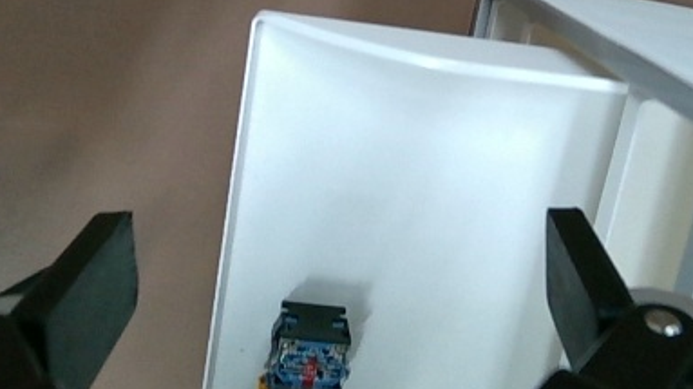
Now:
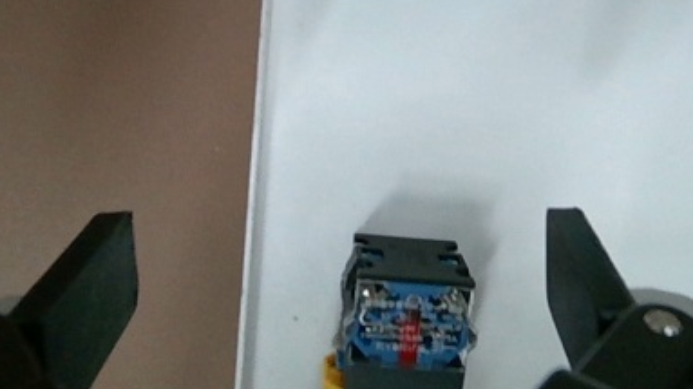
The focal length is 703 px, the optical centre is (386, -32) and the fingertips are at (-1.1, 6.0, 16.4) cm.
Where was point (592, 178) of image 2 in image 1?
[433, 273]
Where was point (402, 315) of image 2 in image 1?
[306, 359]
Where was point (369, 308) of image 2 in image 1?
[286, 354]
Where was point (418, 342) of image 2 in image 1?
[314, 375]
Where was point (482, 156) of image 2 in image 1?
[365, 258]
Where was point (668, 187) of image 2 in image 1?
[481, 280]
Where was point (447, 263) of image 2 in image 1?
[337, 325]
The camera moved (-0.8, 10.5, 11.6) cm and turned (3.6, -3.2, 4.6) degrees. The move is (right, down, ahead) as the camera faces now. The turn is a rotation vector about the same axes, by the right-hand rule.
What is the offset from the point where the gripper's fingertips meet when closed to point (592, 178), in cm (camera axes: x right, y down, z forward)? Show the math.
Match in image 1: (433, 273)
Lens distortion: small
Without the rotation = (433, 273) rotated by (-3.6, 3.2, -4.6) degrees = (502, 323)
Parallax in y = 323 − 178 = 145 px
Pixels from centre = 323 − (-32) = 355 px
Depth = (focal length × move down − pixels from centre × move ahead) ÷ parallax = (703 × 10.5 − 355 × 11.6) ÷ 145 = (7381.5 − 4118) ÷ 145 = 3263.5 ÷ 145 = 22.5 cm
Right of the camera = (x − centre x) × depth ÷ focal length = (592 − 386) × 22.5 ÷ 703 = 6.6 cm
Down from the camera = (y − centre y) × depth ÷ focal length = (178 − (-32)) × 22.5 ÷ 703 = 6.7 cm
Offset = (right, down, depth) − fingertips = (6.6, 6.7, 22.5) − (-1.1, 6.0, 16.4) = (7.7, 0.7, 6.1) cm
Would the fingertips close on that exact spot? no
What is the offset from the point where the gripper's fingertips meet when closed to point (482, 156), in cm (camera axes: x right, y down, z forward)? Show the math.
Match in image 1: (365, 258)
Lens distortion: small
Without the rotation = (365, 258) rotated by (-3.6, 3.2, -4.6) degrees = (430, 311)
Parallax in y = 311 − 156 = 155 px
Pixels from centre = 311 − (-32) = 343 px
Depth = (focal length × move down − pixels from centre × move ahead) ÷ parallax = (703 × 10.5 − 343 × 11.6) ÷ 155 = (7381.5 − 3978.8) ÷ 155 = 3402.7 ÷ 155 = 22.0 cm
Right of the camera = (x − centre x) × depth ÷ focal length = (482 − 386) × 22.0 ÷ 703 = 3.0 cm
Down from the camera = (y − centre y) × depth ÷ focal length = (156 − (-32)) × 22.0 ÷ 703 = 5.9 cm
Offset = (right, down, depth) − fingertips = (3.0, 5.9, 22.0) − (-1.1, 6.0, 16.4) = (4.1, -0.1, 5.6) cm
Would the fingertips close on that exact spot? no
